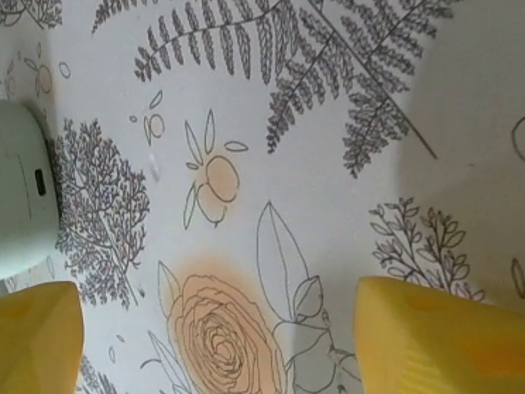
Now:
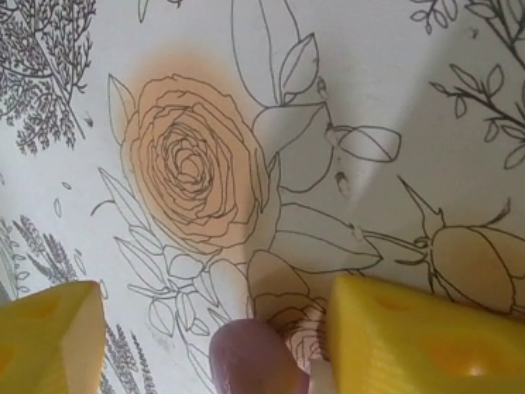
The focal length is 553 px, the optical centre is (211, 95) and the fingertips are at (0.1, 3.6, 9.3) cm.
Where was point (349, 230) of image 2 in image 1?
out of view
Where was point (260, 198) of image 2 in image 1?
[279, 389]
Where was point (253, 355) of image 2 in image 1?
out of view
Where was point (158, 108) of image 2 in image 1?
[199, 297]
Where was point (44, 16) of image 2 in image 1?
[107, 200]
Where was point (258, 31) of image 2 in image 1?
[277, 262]
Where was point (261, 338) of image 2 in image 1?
out of view
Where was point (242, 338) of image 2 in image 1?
out of view
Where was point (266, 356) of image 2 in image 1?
out of view
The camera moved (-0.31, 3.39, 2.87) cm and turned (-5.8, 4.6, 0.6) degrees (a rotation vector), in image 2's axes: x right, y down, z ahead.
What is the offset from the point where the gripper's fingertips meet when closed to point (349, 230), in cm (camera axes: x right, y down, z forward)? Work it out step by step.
In image 1: out of view, so can't triangulate
Depth by eye: about 8.9 cm
Right of the camera = (x - centre x) * depth / focal length = (349 - 211) * 8.9 / 553 = 2.2 cm
Down from the camera = (y - centre y) * depth / focal length = (230 - 95) * 8.9 / 553 = 2.2 cm
Offset = (right, down, depth) - fingertips = (2.2, 2.2, 8.9) - (0.1, 3.6, 9.3) = (2.1, -1.4, -0.4) cm
If I closed now, would that point be between the fingertips? maybe
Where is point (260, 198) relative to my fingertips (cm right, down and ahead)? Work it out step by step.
In image 1: (279, 389)
Lens distortion: small
Corrected for the turn = (279, 389) rotated by (5.8, -4.6, -0.6) degrees = (235, 319)
Parallax in y = 319 - 198 = 121 px
Pixels from centre = 319 - 95 = 224 px
Depth = (focal length * move down - pixels from centre * move ahead) / parallax = (553 * 3.39 - 224 * 2.87) / 121 = (1874.67 - 642.88) / 121 = 1231.79 / 121 = 10.2 cm
Right of the camera = (x - centre x) * depth / focal length = (260 - 211) * 10.2 / 553 = 0.9 cm
Down from the camera = (y - centre y) * depth / focal length = (198 - 95) * 10.2 / 553 = 1.9 cm
Offset = (right, down, depth) - fingertips = (0.9, 1.9, 10.2) - (0.1, 3.6, 9.3) = (0.8, -1.7, 0.9) cm
If I closed now, would that point be between the fingertips? maybe
